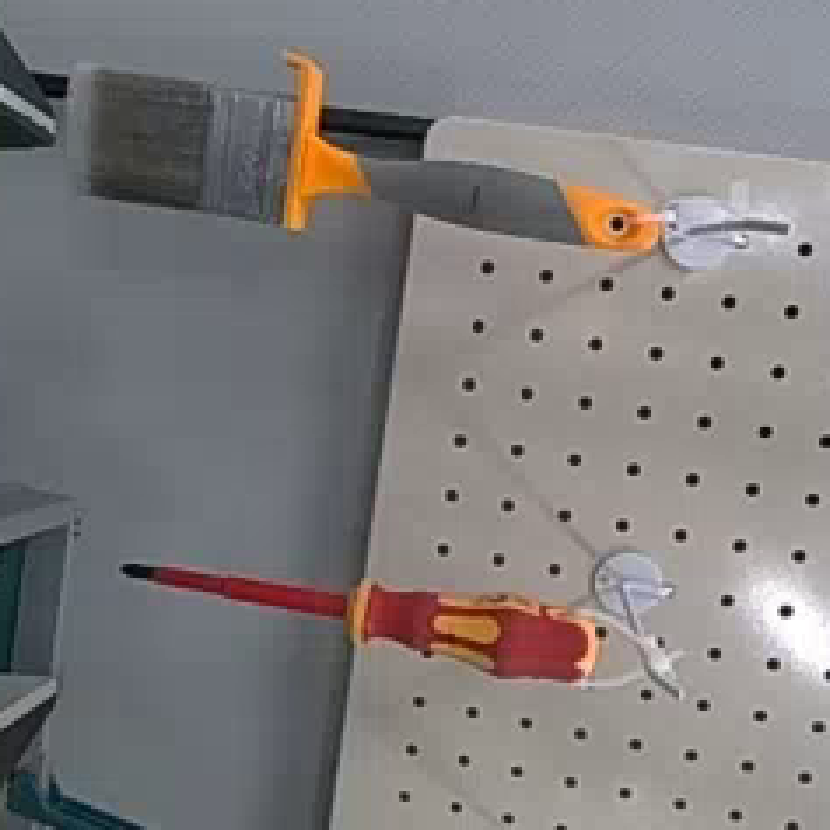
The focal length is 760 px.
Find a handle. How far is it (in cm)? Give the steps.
Position in the image: (520, 639)
Endpoints: (347, 622), (598, 645)
Span in pixels = √((598 − 347)² + (645 − 622)²) = 252 px
Real span ≈ 10.0 cm
Depth = focal length × real span ÷ span in pixels = 760 × 10.0 ÷ 252 = 30.2 cm
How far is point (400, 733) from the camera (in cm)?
41.2
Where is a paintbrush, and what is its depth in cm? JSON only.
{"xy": [180, 141], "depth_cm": 29.2}
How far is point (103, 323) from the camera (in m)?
0.435
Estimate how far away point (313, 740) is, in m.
0.457
